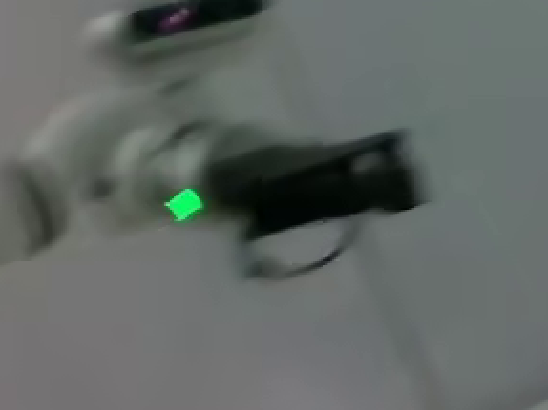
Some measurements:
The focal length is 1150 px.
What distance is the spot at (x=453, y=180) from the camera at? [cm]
89.5 cm
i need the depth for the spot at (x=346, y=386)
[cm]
91.7 cm
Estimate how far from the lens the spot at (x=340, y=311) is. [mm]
910 mm
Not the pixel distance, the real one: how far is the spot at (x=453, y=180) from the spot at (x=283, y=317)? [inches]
6.7 in
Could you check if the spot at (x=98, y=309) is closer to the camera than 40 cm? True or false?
false
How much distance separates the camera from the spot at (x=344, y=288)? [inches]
35.7 in
